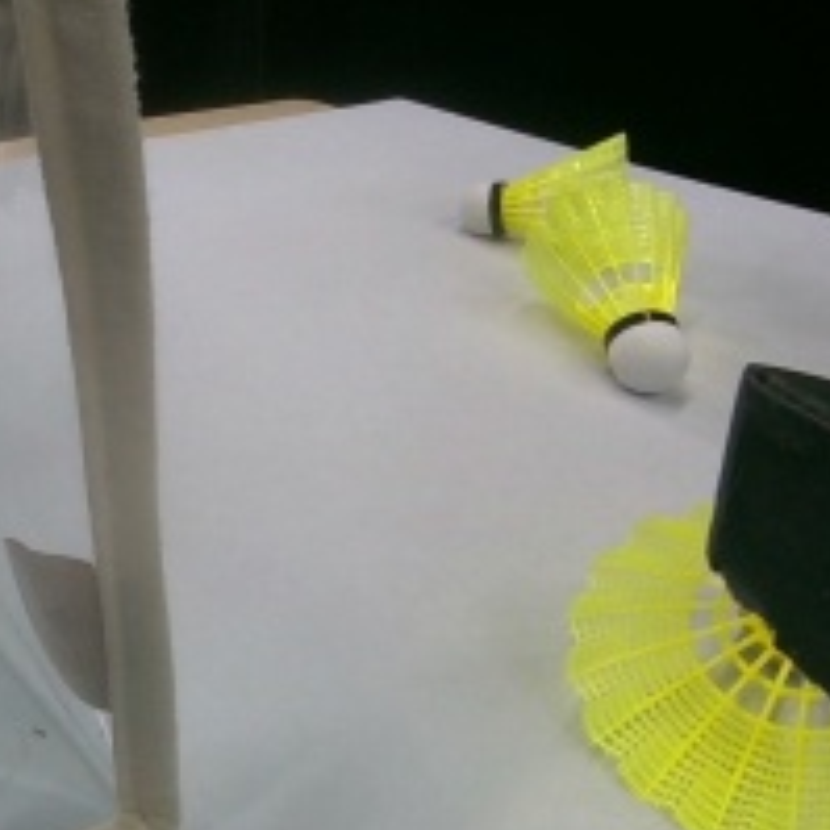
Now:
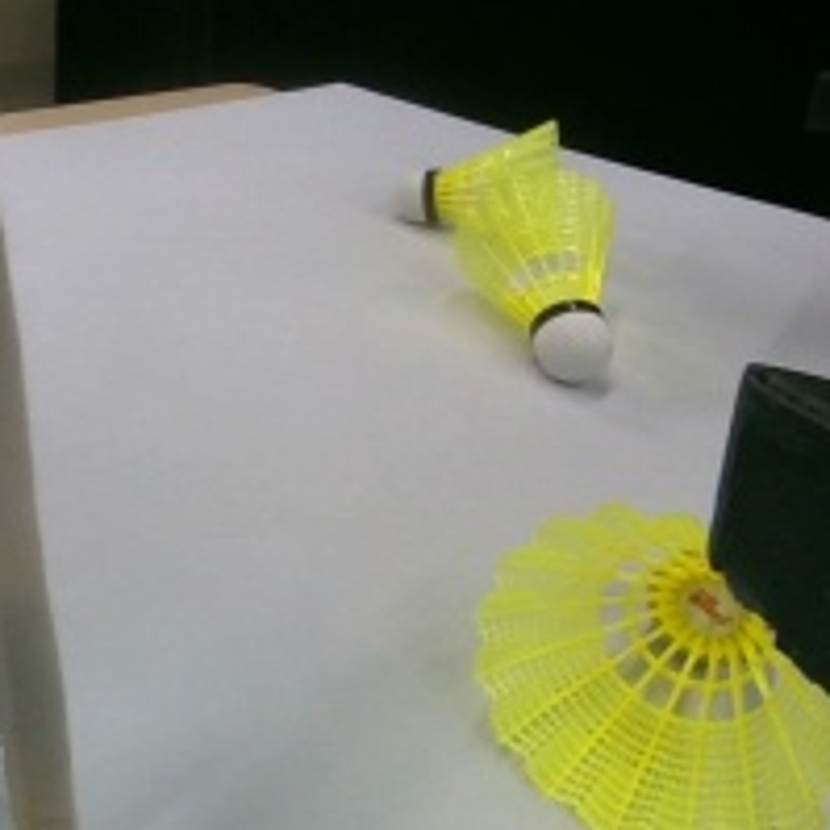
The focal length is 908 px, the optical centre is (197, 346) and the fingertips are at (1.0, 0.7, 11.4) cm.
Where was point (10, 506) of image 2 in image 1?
[135, 488]
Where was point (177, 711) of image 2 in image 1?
[272, 702]
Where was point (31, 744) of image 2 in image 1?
[140, 724]
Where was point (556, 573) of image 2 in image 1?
[647, 576]
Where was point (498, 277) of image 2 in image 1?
[570, 288]
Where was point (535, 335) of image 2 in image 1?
[610, 346]
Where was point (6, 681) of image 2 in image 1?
[120, 662]
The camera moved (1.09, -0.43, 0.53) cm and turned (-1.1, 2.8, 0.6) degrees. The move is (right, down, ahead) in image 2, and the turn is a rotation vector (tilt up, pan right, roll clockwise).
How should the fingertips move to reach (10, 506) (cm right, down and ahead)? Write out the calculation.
Same point in image 1: (135, 488)
Lens distortion: small
With the camera's turn undone = (135, 488) rotated by (1.1, -2.8, -0.6) degrees = (92, 472)
Parallax in x = 92 - 10 = 82 px
Pixels from centre = 92 - 197 = -105 px
Depth = (focal length * move right - pixels from centre * move ahead) / parallax = (908 * 1.09 - (-105) * 0.53) / 82 = (989.72 - (-55.65)) / 82 = 1045.37 / 82 = 12.7 cm
Right of the camera = (x - centre x) * depth / focal length = (10 - 197) * 12.7 / 908 = -2.6 cm
Down from the camera = (y - centre y) * depth / focal length = (506 - 346) * 12.7 / 908 = 2.2 cm
From the fingertips = (right, down, depth) - fingertips = (-2.6, 2.2, 12.7) - (1.0, 0.7, 11.4) = (-3.6, 1.5, 1.3) cm
Would closing now pinch that exact spot? no
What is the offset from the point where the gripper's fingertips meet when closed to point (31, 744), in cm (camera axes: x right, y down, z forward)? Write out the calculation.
Same point in image 1: (140, 724)
Lens distortion: small
With the camera's turn undone = (140, 724) rotated by (1.1, -2.8, -0.6) degrees = (100, 706)
Parallax in x = 100 - 31 = 69 px
Pixels from centre = 100 - 197 = -97 px
Depth = (focal length * move right - pixels from centre * move ahead) / parallax = (908 * 1.09 - (-97) * 0.53) / 69 = (989.72 - (-51.41)) / 69 = 1041.13 / 69 = 15.1 cm
Right of the camera = (x - centre x) * depth / focal length = (31 - 197) * 15.1 / 908 = -2.8 cm
Down from the camera = (y - centre y) * depth / focal length = (744 - 346) * 15.1 / 908 = 6.6 cm
From the fingertips = (right, down, depth) - fingertips = (-2.8, 6.6, 15.1) - (1.0, 0.7, 11.4) = (-3.8, 5.9, 3.7) cm
Would closing now pinch that exact spot? no
